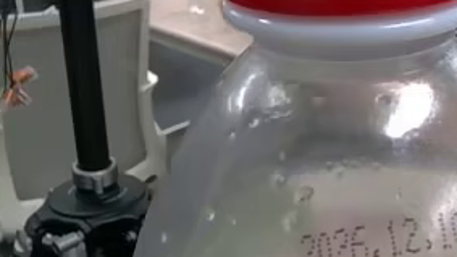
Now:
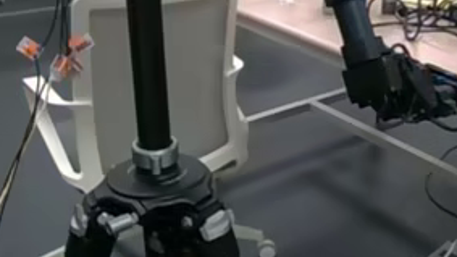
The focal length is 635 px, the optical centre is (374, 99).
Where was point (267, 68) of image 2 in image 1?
[180, 81]
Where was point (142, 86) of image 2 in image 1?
[81, 111]
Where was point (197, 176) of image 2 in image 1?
[138, 193]
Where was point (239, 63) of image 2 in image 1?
[154, 78]
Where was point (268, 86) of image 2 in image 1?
[180, 97]
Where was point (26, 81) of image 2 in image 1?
out of view
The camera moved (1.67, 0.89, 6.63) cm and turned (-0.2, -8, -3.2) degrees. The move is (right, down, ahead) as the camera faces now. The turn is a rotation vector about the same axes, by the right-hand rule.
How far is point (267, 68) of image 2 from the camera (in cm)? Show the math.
In image 1: (180, 81)
Lens distortion: small
Without the rotation = (180, 81) rotated by (0.2, 8, 3.2) degrees = (275, 71)
Parallax in x = 275 - 267 = 8 px, too small to triangulate
Depth by eye ≈ 373.2 cm
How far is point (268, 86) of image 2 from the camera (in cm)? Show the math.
In image 1: (180, 97)
Lens distortion: small
Without the rotation = (180, 97) rotated by (0.2, 8, 3.2) degrees = (274, 87)
Parallax in x = 274 - 268 = 6 px, too small to triangulate
Depth by eye ≈ 346.2 cm
